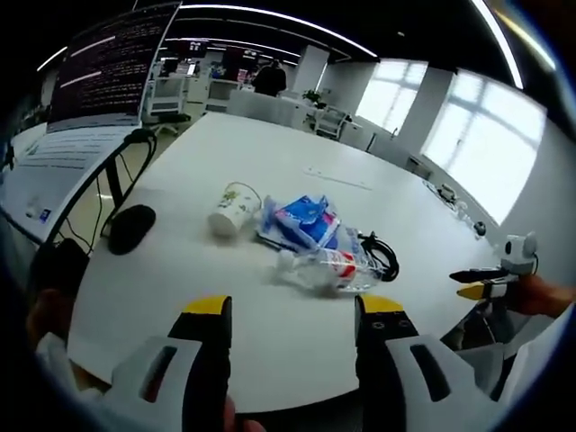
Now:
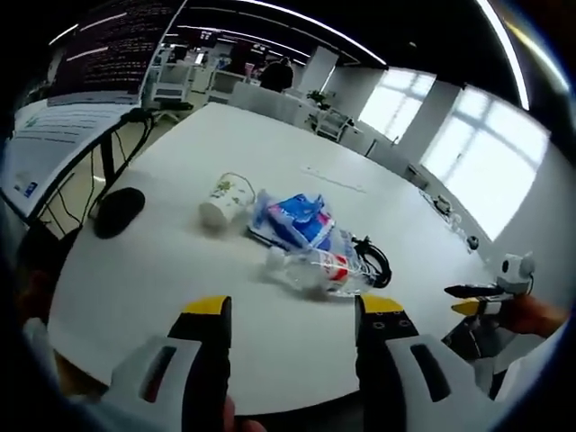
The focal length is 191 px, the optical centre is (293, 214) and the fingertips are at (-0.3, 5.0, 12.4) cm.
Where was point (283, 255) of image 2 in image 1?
[292, 257]
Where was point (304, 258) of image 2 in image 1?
[313, 258]
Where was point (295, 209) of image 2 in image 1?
[301, 211]
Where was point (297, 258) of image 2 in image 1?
[306, 259]
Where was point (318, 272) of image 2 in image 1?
[327, 270]
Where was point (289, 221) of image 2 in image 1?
[296, 224]
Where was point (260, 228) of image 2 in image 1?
[269, 232]
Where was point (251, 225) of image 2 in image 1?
[260, 230]
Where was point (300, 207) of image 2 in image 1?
[305, 209]
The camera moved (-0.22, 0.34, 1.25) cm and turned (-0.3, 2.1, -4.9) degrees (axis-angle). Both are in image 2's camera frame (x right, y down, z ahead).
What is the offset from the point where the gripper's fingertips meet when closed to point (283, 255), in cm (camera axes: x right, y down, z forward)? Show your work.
In image 1: (292, 257)
Lens distortion: small
Corrected for the turn = (292, 257) rotated by (0.3, -2.1, 4.9) degrees = (281, 255)
Disparity in x = 281 - 283 = -2 px, too small to triangulate
Depth ≈ 24.8 cm
Right of the camera = (x - centre x) * depth / focal length = (283 - 293) * 24.8 / 191 = -1.3 cm
Down from the camera = (y - centre y) * depth / focal length = (255 - 214) * 24.8 / 191 = 5.3 cm
From the fingertips = (right, down, depth) - fingertips = (-1.3, 5.3, 24.8) - (-0.3, 5.0, 12.4) = (-1.0, 0.3, 12.4) cm
Would the fingertips close on that exact spot? no
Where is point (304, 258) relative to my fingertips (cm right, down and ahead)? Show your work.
In image 1: (313, 258)
Lens distortion: small
Corrected for the turn = (313, 258) rotated by (0.3, -2.1, 4.9) degrees = (302, 258)
Disparity in x = 302 - 304 = -2 px, too small to triangulate
Depth ≈ 25.6 cm
Right of the camera ≈ 1.5 cm
Down from the camera ≈ 6.1 cm
From the fingertips = (right, down, depth) - fingertips = (1.5, 6.1, 25.6) - (-0.3, 5.0, 12.4) = (1.8, 1.1, 13.2) cm
Would the fingertips close on that exact spot? no
